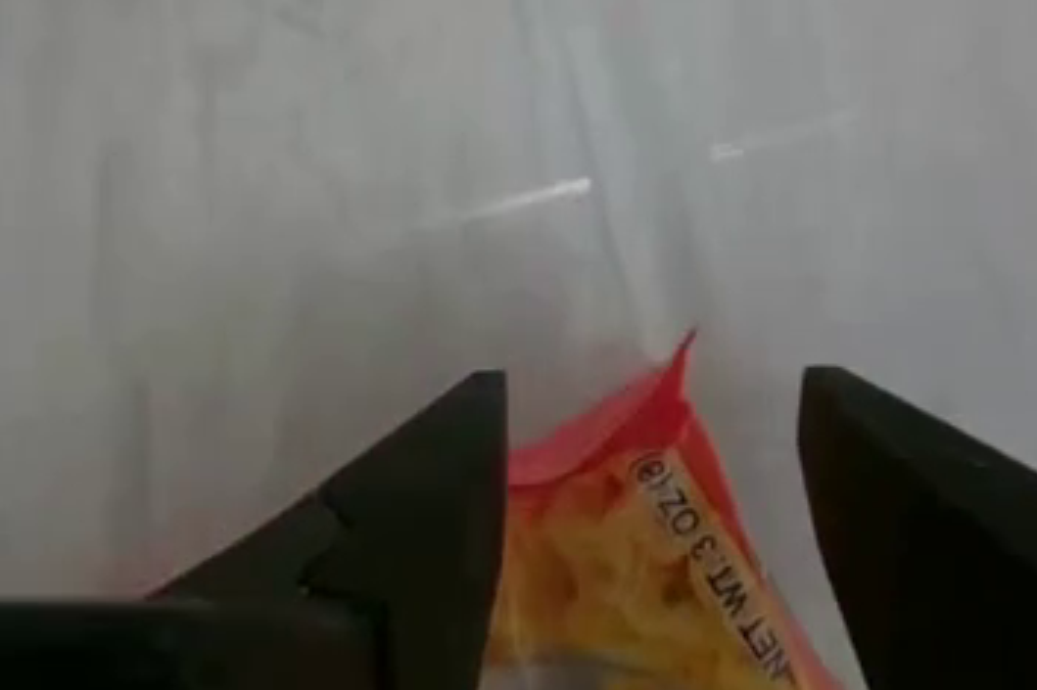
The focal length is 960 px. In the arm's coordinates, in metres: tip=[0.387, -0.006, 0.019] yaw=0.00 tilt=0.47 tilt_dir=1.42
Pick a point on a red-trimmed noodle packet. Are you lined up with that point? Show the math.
Red-trimmed noodle packet: at (644, 591)
Where the gripper would land: (644, 399)
Error right in the image ≈ -0.001 m
Error up in the image ≈ -0.021 m
Image right, in the arm's axes = (cos(yaw), sin(yaw)) = (cos(0.00), sin(0.00)) = (1.000, 0.000)
Image up, in the arm's axes = (-sin(yaw), cos(yaw)) = (0.000, 1.000)
Move = error right × image right + error up × image up = -0.001 × (1.000, 0.000) + (-0.021) × (0.000, 1.000) = (-0.001, -0.021) m
Goal = tip + move = (0.387, -0.006) + (-0.001, -0.021) = (0.386, -0.027) m
Length of the move = √((-0.001)² + (-0.021)²) = 0.021 m
Lined up (within 0.02 m)? 0.021 ≥ 0.02, so no
